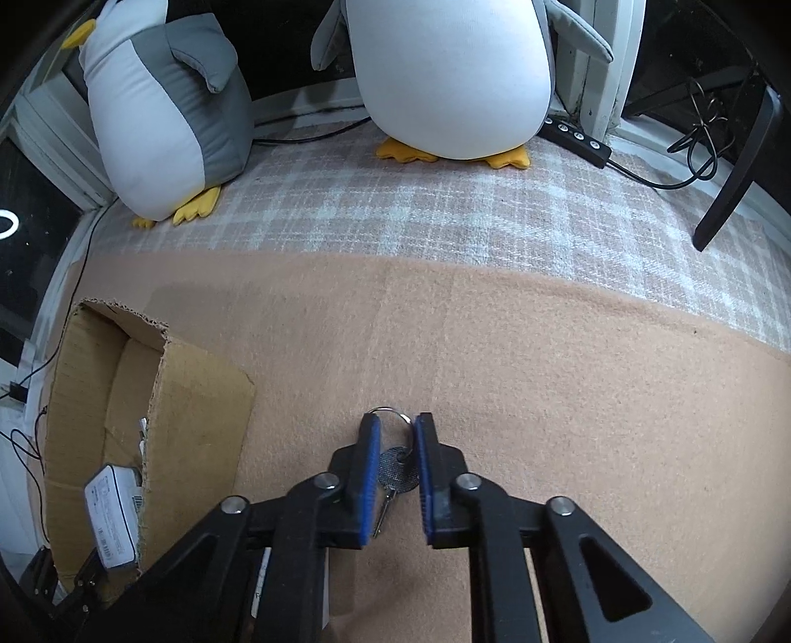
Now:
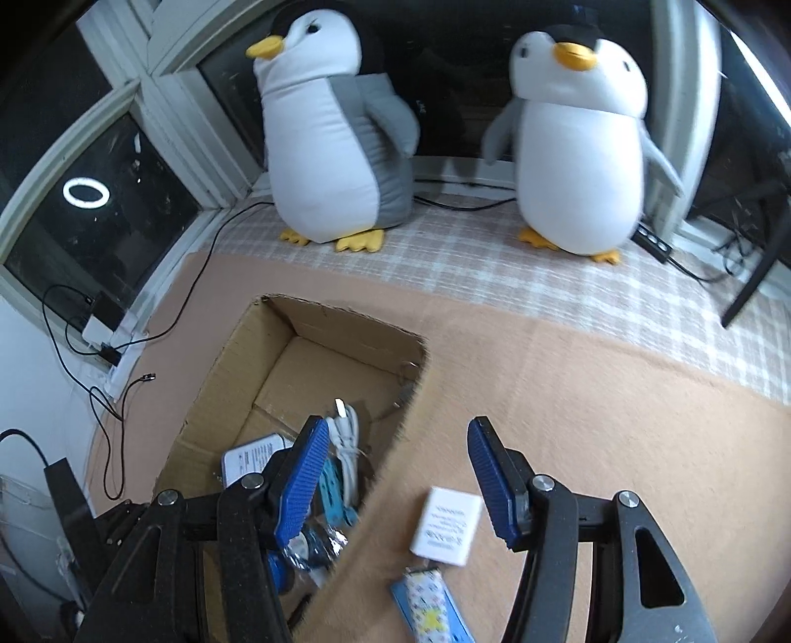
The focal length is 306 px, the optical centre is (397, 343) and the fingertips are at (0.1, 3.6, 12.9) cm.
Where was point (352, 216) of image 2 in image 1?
[178, 180]
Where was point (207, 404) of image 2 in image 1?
[58, 437]
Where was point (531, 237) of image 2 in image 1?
[394, 150]
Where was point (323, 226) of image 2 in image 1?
[154, 201]
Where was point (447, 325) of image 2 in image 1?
[268, 292]
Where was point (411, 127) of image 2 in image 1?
[223, 56]
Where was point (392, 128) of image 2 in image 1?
[200, 65]
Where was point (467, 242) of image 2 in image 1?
[309, 176]
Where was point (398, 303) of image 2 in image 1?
[218, 274]
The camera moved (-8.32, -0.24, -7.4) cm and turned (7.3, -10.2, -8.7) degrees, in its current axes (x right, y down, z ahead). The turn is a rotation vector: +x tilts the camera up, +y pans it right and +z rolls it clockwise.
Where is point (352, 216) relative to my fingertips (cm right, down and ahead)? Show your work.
Match in image 1: (178, 180)
Lens distortion: too large to triangulate
Depth by eye ≈ 30.4 cm
Right of the camera ≈ -4.8 cm
Down from the camera ≈ -13.6 cm
Offset = (right, down, depth) - fingertips = (-4.8, -13.6, 30.4) - (0.1, 3.6, 12.9) = (-4.9, -17.2, 17.5) cm
If I closed now, would that point be between the fingertips? no
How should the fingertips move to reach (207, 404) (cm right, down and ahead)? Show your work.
Match in image 1: (58, 437)
Lens distortion: too large to triangulate
Depth by eye ≈ 22.1 cm
Right of the camera ≈ -16.2 cm
Down from the camera ≈ 5.2 cm
Offset = (right, down, depth) - fingertips = (-16.2, 5.2, 22.1) - (0.1, 3.6, 12.9) = (-16.3, 1.6, 9.2) cm
If I closed now, would that point be between the fingertips? no
